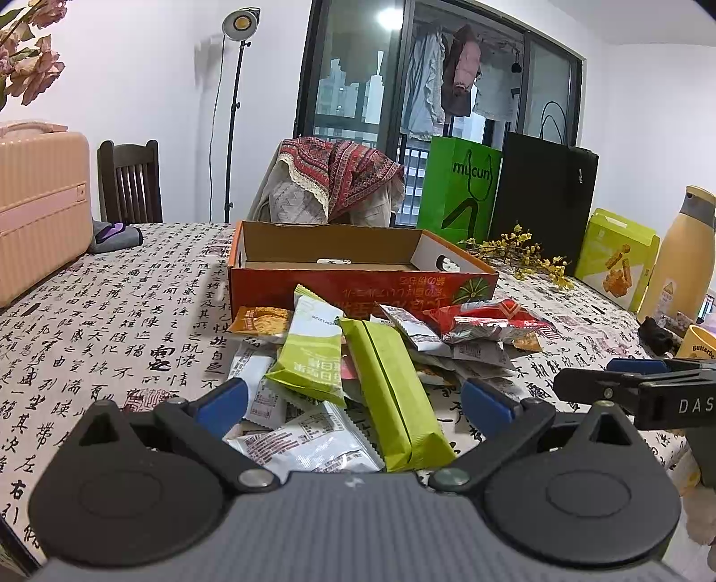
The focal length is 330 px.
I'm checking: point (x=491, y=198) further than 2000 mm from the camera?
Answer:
No
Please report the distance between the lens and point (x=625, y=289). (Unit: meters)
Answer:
Approximately 0.570 m
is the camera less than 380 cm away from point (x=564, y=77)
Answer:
Yes
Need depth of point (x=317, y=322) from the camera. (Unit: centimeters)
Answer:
Approximately 28.1 cm
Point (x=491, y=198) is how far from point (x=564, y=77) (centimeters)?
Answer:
Approximately 255.7 cm
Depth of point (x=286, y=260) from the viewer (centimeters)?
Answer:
Approximately 55.7 cm
